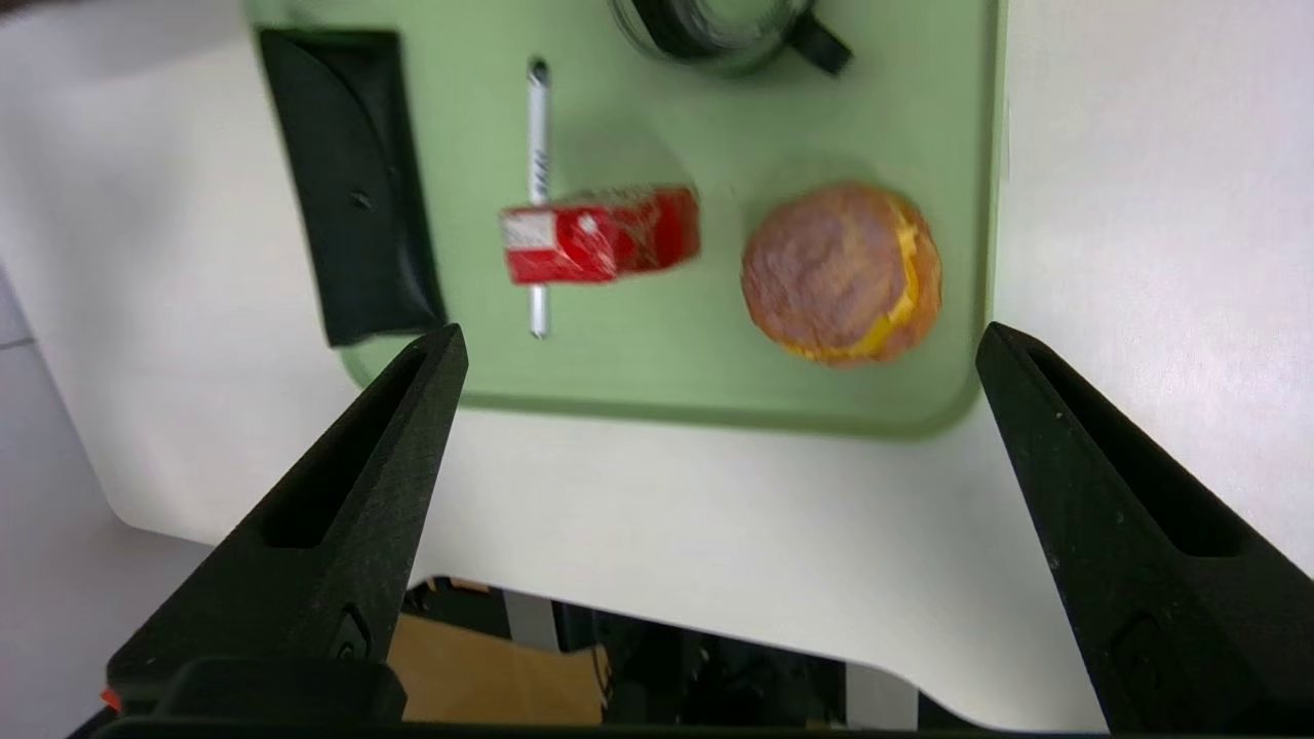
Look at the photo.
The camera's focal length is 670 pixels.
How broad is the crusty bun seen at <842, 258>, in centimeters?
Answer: Probably around 7.6 cm.
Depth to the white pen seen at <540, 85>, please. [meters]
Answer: 0.317 m or so.
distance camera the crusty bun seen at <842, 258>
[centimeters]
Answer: 23.7 cm from the camera.
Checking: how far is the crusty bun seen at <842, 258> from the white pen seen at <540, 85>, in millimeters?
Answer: ~175 mm
